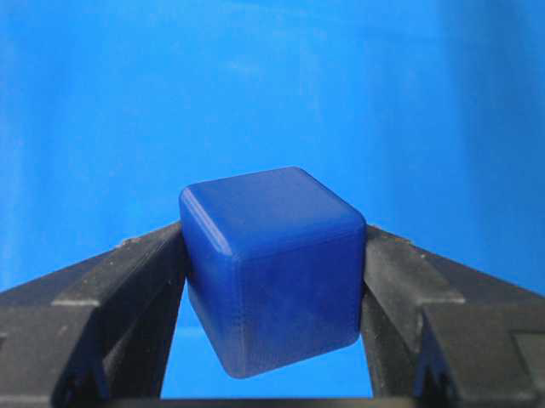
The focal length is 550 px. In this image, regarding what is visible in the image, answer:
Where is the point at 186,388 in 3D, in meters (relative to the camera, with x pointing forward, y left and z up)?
(0.380, 0.057, -0.122)

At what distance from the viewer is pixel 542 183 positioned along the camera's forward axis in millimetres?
489

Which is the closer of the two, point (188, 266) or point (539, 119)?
point (188, 266)

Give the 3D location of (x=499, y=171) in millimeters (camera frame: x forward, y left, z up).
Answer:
(483, -202, 35)

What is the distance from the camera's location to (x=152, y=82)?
439 millimetres

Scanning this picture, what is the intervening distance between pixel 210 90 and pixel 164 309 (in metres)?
0.342

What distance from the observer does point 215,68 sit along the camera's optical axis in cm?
45.5

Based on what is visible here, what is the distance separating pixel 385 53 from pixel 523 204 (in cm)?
17.8

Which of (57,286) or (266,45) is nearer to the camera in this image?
(57,286)

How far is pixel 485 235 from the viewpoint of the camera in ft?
1.522

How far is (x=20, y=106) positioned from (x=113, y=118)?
67 mm

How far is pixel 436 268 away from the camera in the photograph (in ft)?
0.351

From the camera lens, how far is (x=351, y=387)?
0.407 metres

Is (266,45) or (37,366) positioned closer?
(37,366)

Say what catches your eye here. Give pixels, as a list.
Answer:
- block [272,269]

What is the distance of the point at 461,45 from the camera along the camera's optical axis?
1.666 ft

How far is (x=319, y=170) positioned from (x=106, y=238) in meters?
0.174

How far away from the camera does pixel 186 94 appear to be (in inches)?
17.44
